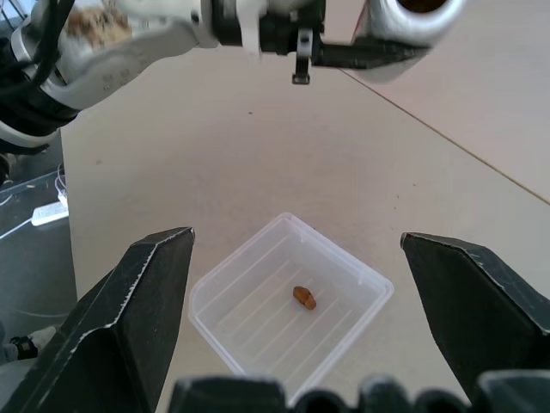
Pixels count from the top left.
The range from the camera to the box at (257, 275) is 28.0 centimetres.
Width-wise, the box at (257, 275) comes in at 11.8 centimetres.
